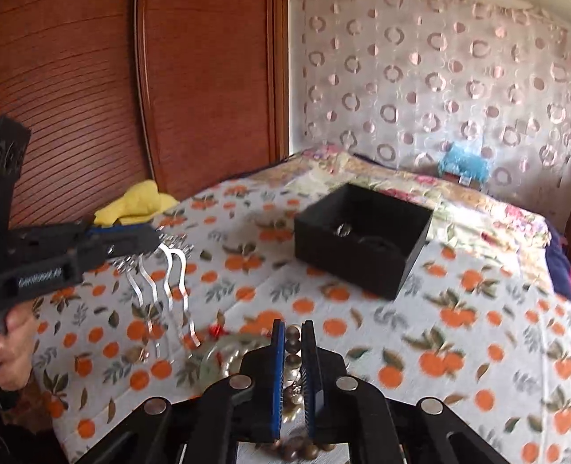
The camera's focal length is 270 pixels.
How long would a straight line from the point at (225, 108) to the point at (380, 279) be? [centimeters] Roughly 107.8 cm.
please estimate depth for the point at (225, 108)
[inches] Looks like 42.8 in.
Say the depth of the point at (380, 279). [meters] Estimated at 0.255 m.
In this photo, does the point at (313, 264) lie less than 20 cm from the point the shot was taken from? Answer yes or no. no
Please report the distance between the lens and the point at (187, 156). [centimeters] Maybe 101.3 cm.
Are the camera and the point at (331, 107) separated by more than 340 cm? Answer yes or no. no
